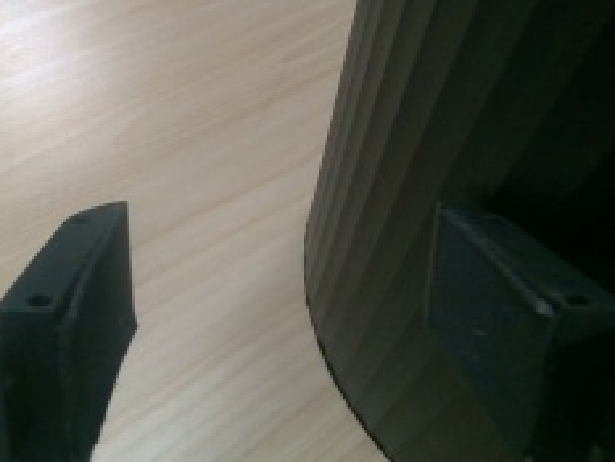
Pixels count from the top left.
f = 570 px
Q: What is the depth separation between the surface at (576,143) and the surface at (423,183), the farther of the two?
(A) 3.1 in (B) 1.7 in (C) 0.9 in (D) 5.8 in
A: (C)
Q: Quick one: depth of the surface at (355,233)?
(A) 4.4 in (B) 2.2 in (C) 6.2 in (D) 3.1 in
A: (C)
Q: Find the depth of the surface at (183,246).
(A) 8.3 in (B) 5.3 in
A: (A)
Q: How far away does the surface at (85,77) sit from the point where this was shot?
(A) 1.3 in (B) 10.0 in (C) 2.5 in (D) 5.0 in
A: (B)
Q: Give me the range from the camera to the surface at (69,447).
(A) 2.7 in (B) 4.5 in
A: (A)
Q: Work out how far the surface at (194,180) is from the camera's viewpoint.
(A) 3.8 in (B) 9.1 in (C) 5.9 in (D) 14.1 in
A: (B)
